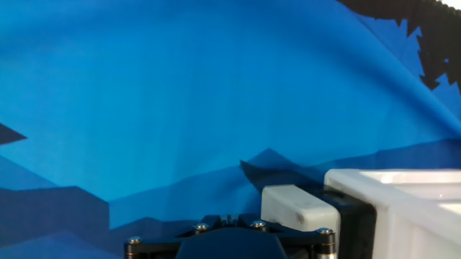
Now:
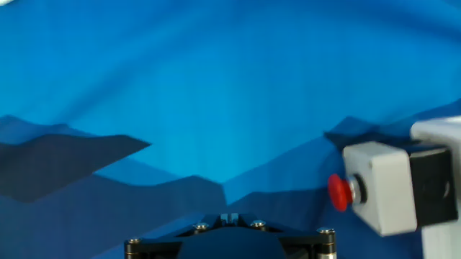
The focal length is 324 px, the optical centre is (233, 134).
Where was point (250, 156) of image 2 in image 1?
[151, 174]
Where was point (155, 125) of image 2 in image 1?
[36, 116]
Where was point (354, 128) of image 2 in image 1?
[271, 163]
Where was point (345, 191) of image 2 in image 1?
hidden
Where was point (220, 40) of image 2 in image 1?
[142, 33]
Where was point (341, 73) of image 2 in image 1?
[269, 103]
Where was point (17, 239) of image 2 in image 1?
out of view
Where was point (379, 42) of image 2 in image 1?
[311, 78]
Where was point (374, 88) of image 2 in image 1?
[299, 125]
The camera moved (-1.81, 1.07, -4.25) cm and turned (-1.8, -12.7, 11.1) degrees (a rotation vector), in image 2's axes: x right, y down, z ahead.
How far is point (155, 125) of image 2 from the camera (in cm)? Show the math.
In image 1: (36, 116)
Lens distortion: small
Without the rotation = (36, 116) rotated by (1.8, 12.7, -11.1) degrees = (123, 136)
Parallax in x = 123 - 155 = -32 px
Pixels from centre = 123 - 233 = -110 px
Depth = (focal length * move right - pixels from centre * move ahead) / parallax = (324 * (-1.81) - (-110) * (-4.25)) / (-32) = (-586.44 - 467.5) / (-32) = -1053.94 / (-32) = 32.9 cm
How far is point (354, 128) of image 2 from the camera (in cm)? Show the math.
In image 1: (271, 163)
Lens distortion: small
Without the rotation = (271, 163) rotated by (1.8, 12.7, -11.1) degrees = (351, 139)
Parallax in y = 139 - 128 = 11 px
Pixels from centre = 139 - 134 = 5 px
Depth = (focal length * move down - pixels from centre * move ahead) / parallax = (324 * 1.07 - 5 * (-4.25)) / 11 = (346.68 - (-21.25)) / 11 = 367.93 / 11 = 33.4 cm
